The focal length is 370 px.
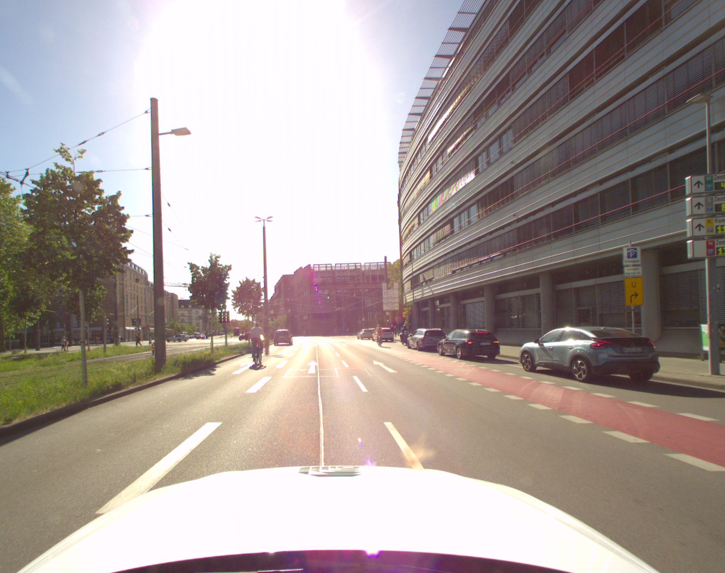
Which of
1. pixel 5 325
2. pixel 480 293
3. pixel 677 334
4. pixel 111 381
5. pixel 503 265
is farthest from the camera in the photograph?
pixel 5 325

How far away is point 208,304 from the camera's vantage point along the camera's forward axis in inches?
770

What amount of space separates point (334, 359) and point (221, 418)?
40.6ft

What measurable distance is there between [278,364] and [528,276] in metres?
17.0

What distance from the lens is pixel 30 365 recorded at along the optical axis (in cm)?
1804

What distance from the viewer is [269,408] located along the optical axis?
22.4 ft

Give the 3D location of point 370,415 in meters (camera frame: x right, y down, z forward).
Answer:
(0.13, 2.24, 6.37)

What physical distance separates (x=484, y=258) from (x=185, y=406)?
80.6 feet

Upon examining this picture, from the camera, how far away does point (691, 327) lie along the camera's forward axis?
15720mm

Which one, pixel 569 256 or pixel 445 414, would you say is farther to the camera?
pixel 569 256

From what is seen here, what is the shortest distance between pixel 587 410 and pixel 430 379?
456 centimetres

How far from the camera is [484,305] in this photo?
98.7 feet

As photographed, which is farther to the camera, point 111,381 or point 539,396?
point 111,381

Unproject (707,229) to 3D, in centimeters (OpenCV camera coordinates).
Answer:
(901, -140, 1102)

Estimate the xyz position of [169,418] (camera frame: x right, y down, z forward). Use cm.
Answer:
(-338, 227, 597)

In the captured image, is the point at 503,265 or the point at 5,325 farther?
the point at 5,325

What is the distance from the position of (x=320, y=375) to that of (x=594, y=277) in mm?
15733

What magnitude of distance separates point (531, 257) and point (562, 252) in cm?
237

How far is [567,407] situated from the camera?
7152 millimetres

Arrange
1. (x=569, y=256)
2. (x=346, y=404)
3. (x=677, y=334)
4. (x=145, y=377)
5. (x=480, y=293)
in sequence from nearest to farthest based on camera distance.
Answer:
(x=346, y=404), (x=145, y=377), (x=677, y=334), (x=569, y=256), (x=480, y=293)

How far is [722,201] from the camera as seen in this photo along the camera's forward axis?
36.3ft

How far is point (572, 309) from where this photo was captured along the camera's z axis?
857 inches

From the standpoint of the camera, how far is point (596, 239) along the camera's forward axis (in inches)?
735
